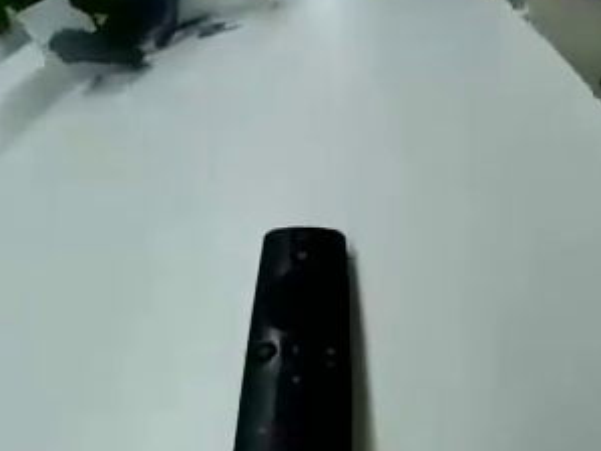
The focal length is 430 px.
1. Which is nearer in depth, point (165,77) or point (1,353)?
point (1,353)
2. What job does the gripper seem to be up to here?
Possibly approaching a remote to pick it up.
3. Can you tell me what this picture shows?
A black remote control lies on a plain white surface, with a blurry dark and green clutter at the top left corner.
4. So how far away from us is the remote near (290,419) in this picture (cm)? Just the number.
11.3
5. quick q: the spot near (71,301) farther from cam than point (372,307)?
Yes.
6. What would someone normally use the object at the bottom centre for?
It looks like a remote control, normally used to operate a TV or media player from a distance.
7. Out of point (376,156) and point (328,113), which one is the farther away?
point (328,113)
